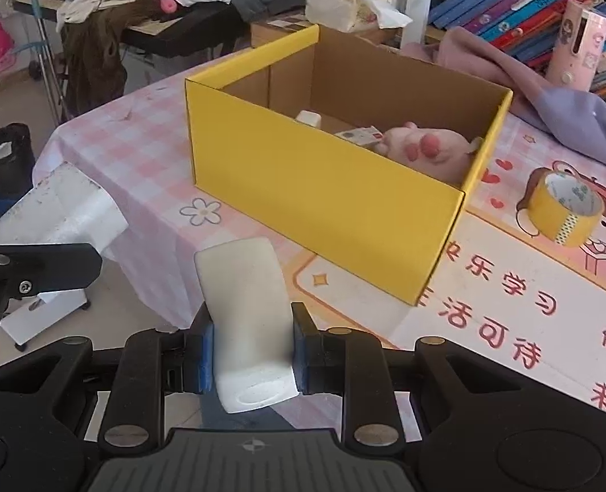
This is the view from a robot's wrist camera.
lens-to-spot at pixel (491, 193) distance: 44.9cm.
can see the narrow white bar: 1.
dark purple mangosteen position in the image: No dark purple mangosteen in this image.
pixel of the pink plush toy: (422, 146)
